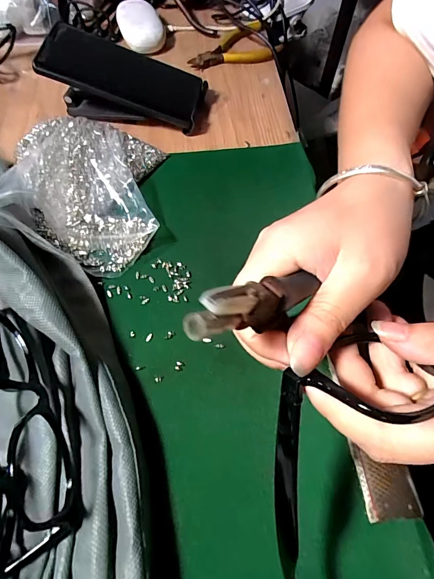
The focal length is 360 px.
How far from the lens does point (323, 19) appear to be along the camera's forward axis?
43.55 inches

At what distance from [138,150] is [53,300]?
0.592ft

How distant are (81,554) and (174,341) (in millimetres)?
132

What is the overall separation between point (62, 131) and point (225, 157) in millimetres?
165

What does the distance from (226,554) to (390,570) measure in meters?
0.095

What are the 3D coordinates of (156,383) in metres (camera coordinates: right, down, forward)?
(-0.046, 0.065, 0.270)

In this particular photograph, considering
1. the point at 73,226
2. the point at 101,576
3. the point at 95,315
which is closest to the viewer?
the point at 101,576

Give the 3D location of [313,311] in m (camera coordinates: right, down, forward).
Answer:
(0.042, 0.008, 0.162)

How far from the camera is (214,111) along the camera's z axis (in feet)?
1.267

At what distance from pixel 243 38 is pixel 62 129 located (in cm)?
28.8

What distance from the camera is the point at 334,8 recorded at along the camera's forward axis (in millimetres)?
1072

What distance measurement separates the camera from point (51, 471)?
23.1 centimetres

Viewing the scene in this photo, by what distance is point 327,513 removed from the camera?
0.796ft

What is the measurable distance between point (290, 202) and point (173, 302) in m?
0.153

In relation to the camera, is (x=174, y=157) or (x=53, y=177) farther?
(x=174, y=157)

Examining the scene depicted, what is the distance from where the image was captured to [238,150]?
0.362m

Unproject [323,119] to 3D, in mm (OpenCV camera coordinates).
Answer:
(250, -411, 804)

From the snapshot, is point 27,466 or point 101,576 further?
point 27,466

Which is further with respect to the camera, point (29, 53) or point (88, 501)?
point (29, 53)

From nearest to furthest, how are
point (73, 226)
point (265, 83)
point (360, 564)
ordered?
point (360, 564) → point (73, 226) → point (265, 83)

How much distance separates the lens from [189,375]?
0.894ft

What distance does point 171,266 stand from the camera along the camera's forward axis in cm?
30.6

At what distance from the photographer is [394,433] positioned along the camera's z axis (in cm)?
14.2
